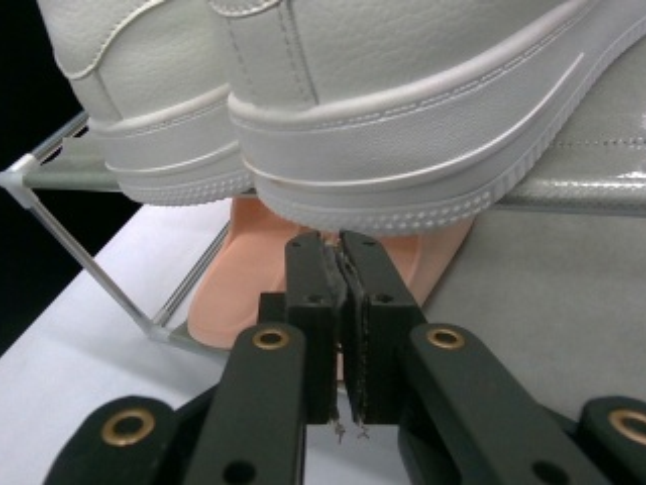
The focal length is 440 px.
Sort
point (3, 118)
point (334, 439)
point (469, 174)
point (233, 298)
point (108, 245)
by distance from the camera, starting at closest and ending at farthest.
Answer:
point (469, 174)
point (334, 439)
point (233, 298)
point (108, 245)
point (3, 118)

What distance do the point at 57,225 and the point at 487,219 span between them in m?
0.339

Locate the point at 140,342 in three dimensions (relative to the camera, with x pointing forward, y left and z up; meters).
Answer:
(0.401, 0.172, -0.094)

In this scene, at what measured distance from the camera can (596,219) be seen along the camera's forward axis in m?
0.340

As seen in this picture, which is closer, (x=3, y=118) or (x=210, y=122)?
(x=210, y=122)

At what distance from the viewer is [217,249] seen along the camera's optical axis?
18.20 inches

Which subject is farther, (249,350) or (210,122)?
(210,122)

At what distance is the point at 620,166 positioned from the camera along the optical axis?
0.121 metres

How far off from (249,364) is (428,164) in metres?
0.069

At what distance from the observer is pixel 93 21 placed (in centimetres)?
13.3

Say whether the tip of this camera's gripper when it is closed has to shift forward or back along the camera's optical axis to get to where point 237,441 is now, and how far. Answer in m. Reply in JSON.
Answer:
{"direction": "back", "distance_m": 0.062}

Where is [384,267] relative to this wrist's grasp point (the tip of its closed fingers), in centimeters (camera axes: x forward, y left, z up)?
(-2.0, -1.2, 0.1)

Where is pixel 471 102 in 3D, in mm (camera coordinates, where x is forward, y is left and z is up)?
(103, -34, 32)

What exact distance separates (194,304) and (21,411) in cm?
20.2

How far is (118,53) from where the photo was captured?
0.445 feet

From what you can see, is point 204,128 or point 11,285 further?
point 11,285

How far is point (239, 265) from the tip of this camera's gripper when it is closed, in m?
0.283

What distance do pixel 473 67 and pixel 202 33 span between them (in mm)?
82

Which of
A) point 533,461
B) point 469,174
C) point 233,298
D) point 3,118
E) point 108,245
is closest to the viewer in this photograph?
point 533,461

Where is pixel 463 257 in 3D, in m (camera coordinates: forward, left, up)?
(0.353, -0.109, -0.012)

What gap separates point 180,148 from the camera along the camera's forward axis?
0.486 ft

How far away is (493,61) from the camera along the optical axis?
3.94 inches

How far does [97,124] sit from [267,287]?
0.219 metres

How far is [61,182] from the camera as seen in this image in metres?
0.250

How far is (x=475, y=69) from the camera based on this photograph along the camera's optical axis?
0.100m

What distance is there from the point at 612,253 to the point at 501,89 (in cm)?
26.8

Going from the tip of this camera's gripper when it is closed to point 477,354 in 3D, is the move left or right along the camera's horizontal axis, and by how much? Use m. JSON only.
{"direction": "right", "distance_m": 0.023}
